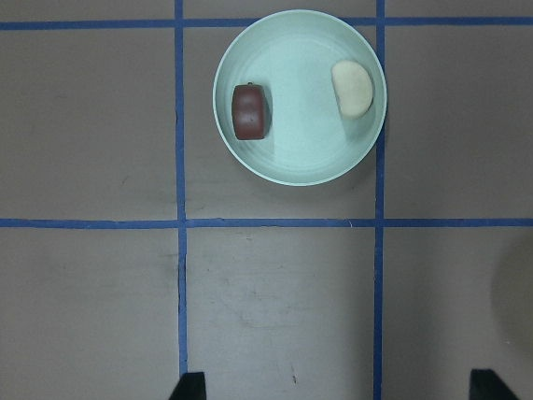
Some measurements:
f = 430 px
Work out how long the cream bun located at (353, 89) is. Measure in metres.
0.064

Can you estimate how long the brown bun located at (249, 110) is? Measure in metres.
0.062

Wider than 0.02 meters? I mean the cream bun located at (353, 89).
Yep.

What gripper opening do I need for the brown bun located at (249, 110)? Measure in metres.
0.036

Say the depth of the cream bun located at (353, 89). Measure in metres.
0.477

